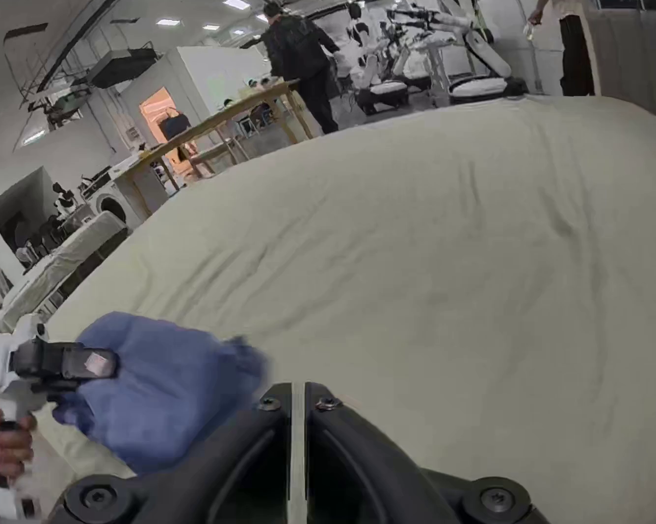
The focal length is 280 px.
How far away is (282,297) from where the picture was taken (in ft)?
1.02

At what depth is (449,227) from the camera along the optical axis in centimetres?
31.6

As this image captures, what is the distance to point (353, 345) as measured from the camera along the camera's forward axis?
23.1cm

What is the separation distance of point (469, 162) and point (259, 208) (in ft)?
1.41

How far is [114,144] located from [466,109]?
827.0 centimetres

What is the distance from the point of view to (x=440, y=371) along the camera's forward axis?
187 millimetres

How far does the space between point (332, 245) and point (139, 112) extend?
8412mm

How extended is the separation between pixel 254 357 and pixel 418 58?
16.625 ft

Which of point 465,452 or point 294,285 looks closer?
point 465,452

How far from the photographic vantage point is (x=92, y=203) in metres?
2.10

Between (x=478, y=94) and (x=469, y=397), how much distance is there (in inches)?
96.48

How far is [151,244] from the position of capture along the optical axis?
2.327ft

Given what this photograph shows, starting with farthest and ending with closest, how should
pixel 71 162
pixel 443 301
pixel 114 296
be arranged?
pixel 71 162
pixel 114 296
pixel 443 301

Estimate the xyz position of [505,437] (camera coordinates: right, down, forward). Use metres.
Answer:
(0.116, 0.109, 0.131)

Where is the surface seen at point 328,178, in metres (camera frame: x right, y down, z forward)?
(0.004, -0.181, 0.585)

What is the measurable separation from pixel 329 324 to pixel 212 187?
0.93m

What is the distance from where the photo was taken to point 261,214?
1.783ft

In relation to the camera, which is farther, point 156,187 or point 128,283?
point 156,187

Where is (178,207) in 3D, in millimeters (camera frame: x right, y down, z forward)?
(-573, -215, 958)

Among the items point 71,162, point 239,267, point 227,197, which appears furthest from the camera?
point 71,162

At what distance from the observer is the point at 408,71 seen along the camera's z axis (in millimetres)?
3777

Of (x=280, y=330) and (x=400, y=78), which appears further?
(x=400, y=78)

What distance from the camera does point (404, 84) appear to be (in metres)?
3.08
